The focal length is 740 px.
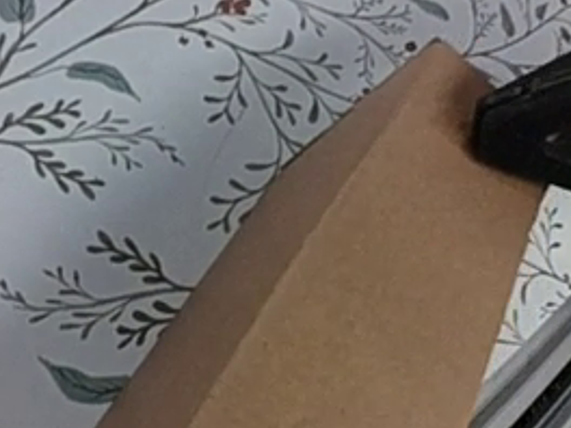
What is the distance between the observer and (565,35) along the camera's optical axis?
1.385 ft

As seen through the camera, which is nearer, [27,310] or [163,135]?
[27,310]

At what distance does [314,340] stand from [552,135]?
0.275 feet

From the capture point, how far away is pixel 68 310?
21.2cm

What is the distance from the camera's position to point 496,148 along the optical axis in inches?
7.10

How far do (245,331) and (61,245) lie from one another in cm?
10.1

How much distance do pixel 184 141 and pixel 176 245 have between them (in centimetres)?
3.9

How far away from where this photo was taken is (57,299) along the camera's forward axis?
211 millimetres

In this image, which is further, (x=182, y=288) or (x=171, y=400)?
(x=182, y=288)

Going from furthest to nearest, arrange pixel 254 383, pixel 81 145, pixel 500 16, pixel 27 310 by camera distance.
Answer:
pixel 500 16 → pixel 81 145 → pixel 27 310 → pixel 254 383

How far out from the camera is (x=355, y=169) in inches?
6.54

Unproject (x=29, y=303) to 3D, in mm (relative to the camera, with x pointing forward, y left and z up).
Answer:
(206, 75, -26)

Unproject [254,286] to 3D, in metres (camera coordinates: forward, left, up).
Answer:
(0.160, 0.007, -0.016)

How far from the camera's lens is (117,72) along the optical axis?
0.250 metres

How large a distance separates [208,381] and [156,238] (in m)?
0.108

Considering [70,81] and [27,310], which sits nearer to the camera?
[27,310]

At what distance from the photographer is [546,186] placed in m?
0.193

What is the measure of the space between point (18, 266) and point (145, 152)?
2.39 inches

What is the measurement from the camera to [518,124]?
17.6cm

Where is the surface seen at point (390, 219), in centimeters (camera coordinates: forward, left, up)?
(16.4, -2.3, -0.1)

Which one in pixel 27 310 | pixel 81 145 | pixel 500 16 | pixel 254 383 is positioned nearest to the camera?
pixel 254 383

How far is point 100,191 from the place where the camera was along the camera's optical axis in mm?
231

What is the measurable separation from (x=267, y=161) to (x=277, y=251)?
11.0 centimetres
